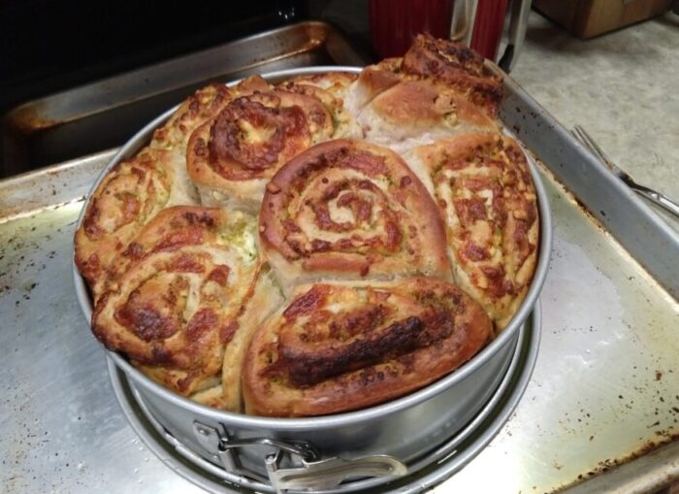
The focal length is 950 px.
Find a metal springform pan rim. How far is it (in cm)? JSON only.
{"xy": [344, 415], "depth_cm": 43.7}
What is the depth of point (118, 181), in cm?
53.2
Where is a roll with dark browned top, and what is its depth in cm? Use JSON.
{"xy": [360, 345], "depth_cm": 44.8}
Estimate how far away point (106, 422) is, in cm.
55.7
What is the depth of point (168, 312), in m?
0.475
